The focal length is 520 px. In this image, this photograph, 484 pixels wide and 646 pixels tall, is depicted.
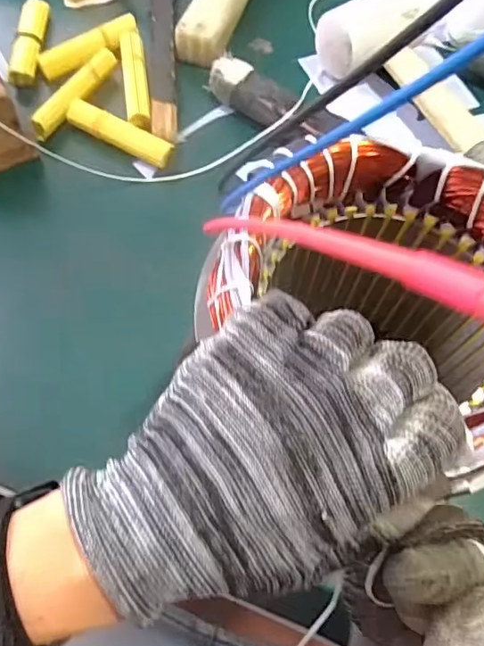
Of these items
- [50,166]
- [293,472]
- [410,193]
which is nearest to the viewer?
[293,472]

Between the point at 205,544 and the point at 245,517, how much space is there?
0.02 metres

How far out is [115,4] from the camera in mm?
539

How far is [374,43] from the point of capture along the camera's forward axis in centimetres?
47.1

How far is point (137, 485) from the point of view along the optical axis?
6.78 inches

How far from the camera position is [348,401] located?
0.523 feet

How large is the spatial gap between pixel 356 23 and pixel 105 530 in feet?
1.49

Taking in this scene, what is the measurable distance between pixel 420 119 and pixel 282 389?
1.267 ft

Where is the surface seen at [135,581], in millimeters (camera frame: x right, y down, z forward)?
(-36, 86, 165)

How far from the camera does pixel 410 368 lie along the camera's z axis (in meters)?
0.16

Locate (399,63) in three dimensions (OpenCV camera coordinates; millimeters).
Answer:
(129, -212, 466)

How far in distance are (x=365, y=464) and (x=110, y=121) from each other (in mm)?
388

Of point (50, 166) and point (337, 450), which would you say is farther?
point (50, 166)

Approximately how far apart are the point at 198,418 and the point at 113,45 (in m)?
0.44

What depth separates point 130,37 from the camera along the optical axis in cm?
48.9

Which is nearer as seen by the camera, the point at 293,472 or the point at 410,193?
the point at 293,472

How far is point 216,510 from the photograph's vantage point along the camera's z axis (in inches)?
6.36

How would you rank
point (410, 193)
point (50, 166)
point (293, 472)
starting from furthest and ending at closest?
point (50, 166) > point (410, 193) > point (293, 472)

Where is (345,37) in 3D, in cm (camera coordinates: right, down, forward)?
(8.1, -22.7, 45.0)

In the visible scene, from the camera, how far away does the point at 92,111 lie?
44.9 centimetres

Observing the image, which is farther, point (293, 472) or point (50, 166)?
point (50, 166)

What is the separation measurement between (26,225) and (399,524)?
1.598ft

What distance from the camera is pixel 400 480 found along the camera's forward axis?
0.511ft
